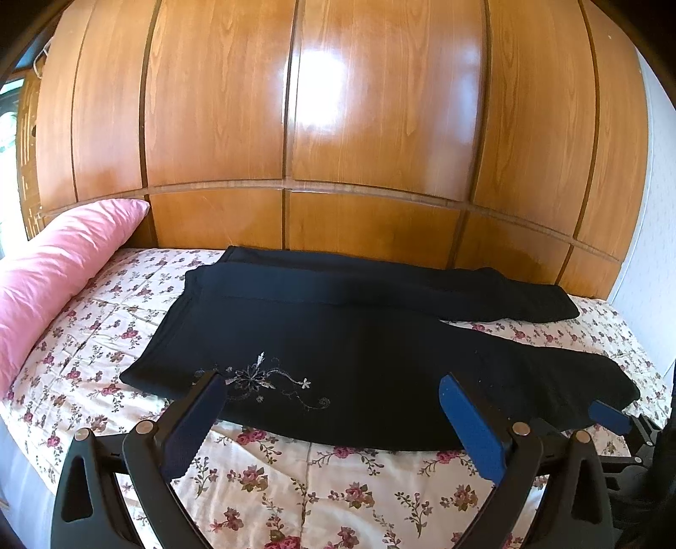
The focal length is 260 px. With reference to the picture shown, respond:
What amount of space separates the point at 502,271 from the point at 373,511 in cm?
60.3

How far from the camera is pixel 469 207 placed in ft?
1.593

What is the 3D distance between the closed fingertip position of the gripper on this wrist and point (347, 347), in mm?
192

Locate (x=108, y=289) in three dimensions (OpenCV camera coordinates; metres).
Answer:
(-0.474, -0.010, 0.403)

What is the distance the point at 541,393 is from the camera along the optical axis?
0.812ft

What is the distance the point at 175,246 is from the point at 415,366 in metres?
0.633

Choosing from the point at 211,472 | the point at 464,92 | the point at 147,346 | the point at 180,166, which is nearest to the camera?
the point at 211,472

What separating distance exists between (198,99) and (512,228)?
2.519ft

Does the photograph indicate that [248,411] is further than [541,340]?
No

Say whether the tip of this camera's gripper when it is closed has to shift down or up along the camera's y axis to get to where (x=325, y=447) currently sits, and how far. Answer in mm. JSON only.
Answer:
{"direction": "down", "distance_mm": 109}

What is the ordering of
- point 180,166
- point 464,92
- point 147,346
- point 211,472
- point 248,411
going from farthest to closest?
1. point 180,166
2. point 464,92
3. point 147,346
4. point 248,411
5. point 211,472

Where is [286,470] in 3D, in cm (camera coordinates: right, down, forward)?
(-4.0, 15.7, 19.1)

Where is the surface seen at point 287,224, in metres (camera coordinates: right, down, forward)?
(-0.097, -0.150, 0.549)

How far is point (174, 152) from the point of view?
466 millimetres

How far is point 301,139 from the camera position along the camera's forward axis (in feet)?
1.477

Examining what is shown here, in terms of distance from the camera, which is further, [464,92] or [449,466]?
[464,92]

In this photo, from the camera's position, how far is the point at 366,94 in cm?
38.6

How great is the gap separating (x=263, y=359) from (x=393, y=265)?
1.126 ft

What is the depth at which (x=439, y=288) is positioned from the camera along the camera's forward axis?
1.470ft

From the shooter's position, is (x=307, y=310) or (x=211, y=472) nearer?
(x=211, y=472)

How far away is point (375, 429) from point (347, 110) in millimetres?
515

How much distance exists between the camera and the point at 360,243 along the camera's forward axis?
55.7cm

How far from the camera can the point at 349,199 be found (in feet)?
1.671

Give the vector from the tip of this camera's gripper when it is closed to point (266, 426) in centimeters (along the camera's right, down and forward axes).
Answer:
(-6.3, 9.4, 9.3)

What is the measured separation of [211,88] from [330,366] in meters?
0.586

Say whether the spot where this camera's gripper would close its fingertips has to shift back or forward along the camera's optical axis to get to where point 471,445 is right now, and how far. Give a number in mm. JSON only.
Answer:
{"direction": "back", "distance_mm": 61}

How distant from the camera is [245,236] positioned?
1.867 ft
